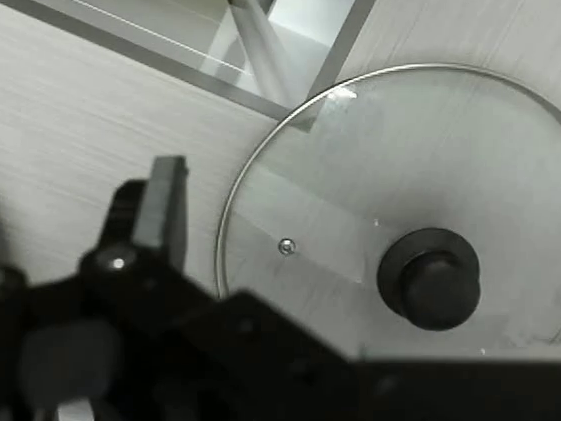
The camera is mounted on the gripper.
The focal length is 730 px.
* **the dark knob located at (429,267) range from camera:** 41.7 cm
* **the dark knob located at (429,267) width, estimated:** 5.6 cm
